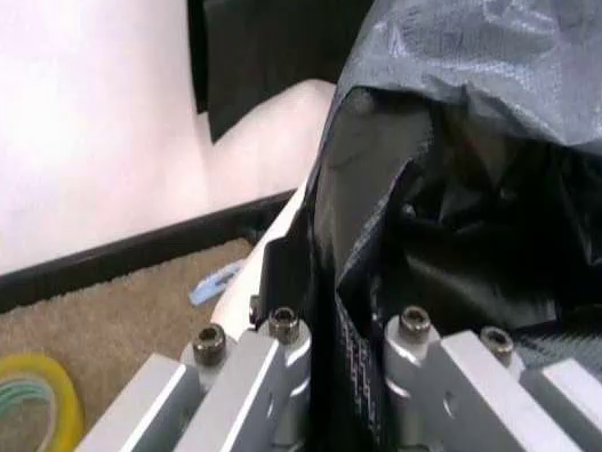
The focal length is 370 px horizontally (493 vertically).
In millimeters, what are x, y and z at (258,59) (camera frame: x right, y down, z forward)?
(-43, -126, 376)

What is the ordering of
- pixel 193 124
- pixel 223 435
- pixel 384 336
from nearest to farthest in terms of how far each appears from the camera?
pixel 223 435, pixel 384 336, pixel 193 124

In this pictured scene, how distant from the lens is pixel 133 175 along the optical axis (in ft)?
1.407

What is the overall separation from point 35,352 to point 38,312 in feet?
0.138

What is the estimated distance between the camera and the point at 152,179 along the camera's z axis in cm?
44.6

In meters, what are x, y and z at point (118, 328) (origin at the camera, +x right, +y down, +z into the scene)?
(-0.235, 0.099, 0.469)

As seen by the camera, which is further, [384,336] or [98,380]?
[98,380]

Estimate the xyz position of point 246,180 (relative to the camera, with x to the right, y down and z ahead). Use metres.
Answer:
(-0.077, -0.047, 0.524)

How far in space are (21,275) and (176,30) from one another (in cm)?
29.6

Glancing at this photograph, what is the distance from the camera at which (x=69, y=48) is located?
321mm

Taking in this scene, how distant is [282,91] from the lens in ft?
1.418

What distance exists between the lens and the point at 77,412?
1.255 feet

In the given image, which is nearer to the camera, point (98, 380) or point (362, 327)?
point (362, 327)

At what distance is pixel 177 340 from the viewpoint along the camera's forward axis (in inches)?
18.89

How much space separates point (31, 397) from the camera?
38.3 centimetres

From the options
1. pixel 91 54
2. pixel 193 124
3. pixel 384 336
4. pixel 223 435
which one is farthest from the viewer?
pixel 193 124

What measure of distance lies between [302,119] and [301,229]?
396 millimetres

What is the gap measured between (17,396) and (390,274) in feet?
1.449

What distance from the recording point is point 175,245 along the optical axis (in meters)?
0.523

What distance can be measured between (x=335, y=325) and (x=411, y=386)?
0.022m

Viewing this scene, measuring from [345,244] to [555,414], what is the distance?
0.054 meters

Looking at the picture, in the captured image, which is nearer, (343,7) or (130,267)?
(343,7)

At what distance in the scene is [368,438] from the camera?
0.091 m
